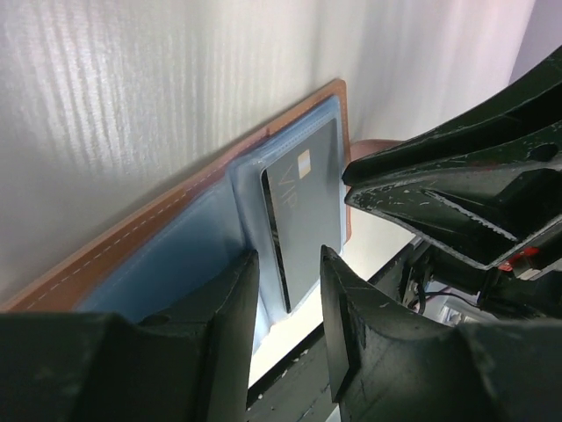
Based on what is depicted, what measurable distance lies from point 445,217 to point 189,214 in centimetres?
12.3

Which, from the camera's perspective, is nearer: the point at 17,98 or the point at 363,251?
the point at 17,98

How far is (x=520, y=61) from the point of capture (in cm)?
55.8

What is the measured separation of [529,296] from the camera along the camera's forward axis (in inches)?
13.81

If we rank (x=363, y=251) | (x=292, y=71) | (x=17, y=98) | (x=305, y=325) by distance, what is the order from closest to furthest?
1. (x=17, y=98)
2. (x=292, y=71)
3. (x=305, y=325)
4. (x=363, y=251)

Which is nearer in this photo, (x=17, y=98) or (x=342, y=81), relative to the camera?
(x=17, y=98)

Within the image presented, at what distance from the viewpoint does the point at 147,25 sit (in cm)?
8.7

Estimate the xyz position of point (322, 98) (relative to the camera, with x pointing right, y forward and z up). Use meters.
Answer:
(0.017, 0.154, 0.051)

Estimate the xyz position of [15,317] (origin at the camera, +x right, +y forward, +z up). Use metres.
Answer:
(-0.028, 0.035, -0.011)

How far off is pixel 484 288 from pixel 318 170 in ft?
1.098

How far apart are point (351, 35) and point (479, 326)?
0.519 feet

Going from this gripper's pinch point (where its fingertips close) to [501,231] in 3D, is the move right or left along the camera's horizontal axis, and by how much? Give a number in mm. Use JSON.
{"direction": "right", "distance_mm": 98}

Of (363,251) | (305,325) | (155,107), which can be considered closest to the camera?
(155,107)

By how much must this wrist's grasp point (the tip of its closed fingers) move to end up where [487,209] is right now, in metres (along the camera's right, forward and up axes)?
(0.093, 0.008, 0.020)

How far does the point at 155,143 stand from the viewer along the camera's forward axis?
0.099 meters

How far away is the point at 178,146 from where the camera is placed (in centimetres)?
10.6

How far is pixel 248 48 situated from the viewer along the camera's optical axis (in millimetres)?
115

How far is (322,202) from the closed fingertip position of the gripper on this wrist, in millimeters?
36

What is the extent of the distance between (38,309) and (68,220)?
2.3 cm

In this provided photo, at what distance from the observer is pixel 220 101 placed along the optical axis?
0.113m

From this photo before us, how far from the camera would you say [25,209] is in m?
0.079

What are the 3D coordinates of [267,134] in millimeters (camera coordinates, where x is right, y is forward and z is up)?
(-7, 132, 29)

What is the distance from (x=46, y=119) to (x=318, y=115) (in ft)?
0.329

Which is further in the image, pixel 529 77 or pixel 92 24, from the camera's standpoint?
pixel 529 77

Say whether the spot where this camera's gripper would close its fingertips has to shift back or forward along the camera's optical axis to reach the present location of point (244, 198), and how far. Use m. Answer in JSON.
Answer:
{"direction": "back", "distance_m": 0.024}

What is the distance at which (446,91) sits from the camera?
11.84 inches

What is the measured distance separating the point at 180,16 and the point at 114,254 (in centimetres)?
6.8
